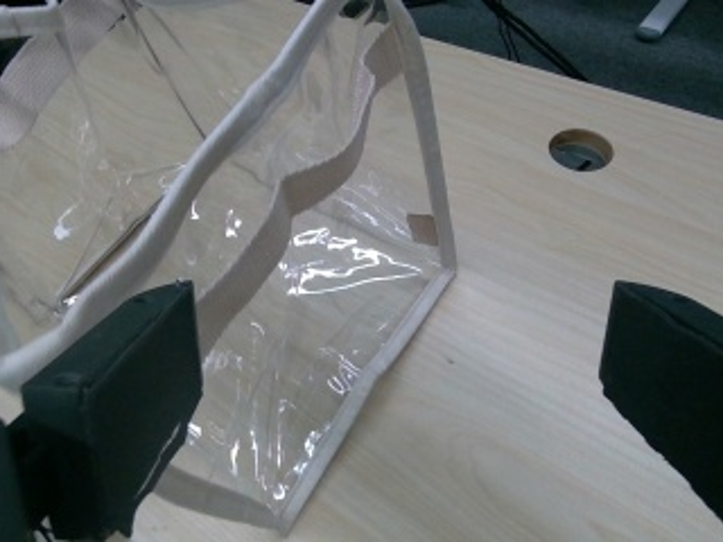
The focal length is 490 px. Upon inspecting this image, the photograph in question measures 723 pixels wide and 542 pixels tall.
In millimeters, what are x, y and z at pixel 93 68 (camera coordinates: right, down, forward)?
(-299, -226, 542)

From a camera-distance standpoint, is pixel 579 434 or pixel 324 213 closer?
pixel 579 434

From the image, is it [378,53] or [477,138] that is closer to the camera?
[378,53]

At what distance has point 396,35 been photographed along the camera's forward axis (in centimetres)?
20.8

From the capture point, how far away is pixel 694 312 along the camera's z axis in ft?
0.262

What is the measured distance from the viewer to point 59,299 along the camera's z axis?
37.2 centimetres

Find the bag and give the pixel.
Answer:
(254, 258)

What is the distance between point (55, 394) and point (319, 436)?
0.248 m

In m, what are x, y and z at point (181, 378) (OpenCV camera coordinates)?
(-0.031, 0.019, 0.085)

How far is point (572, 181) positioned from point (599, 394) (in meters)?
0.170

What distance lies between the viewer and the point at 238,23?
0.563m

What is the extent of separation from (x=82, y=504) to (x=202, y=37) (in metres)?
0.593

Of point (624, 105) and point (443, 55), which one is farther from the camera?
point (443, 55)

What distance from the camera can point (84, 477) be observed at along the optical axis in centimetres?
6.1

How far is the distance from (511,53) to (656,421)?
159.0 cm

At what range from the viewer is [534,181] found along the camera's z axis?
0.385 meters

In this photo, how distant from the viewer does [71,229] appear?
1.346 ft

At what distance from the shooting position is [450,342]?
31.8cm
